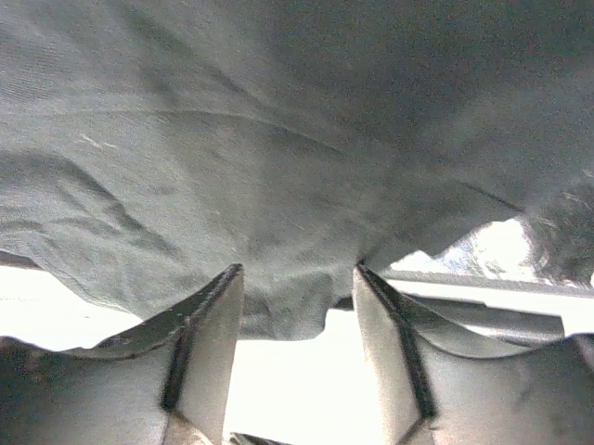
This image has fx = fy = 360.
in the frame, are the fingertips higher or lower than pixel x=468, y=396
Higher
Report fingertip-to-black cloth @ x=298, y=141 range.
About 2.4 in
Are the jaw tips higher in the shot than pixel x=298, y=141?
No
